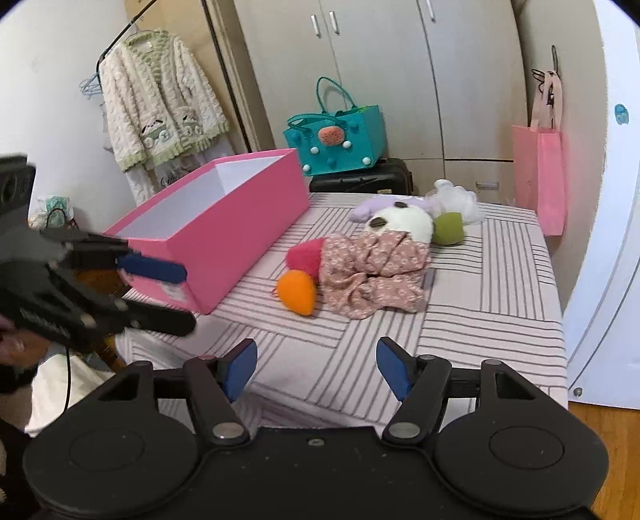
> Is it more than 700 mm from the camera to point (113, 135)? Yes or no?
yes
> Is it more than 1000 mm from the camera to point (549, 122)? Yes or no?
no
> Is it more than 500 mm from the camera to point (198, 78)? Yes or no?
yes
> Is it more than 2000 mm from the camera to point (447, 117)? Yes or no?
no
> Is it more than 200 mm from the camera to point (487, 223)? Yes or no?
yes
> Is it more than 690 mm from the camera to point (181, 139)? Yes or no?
yes
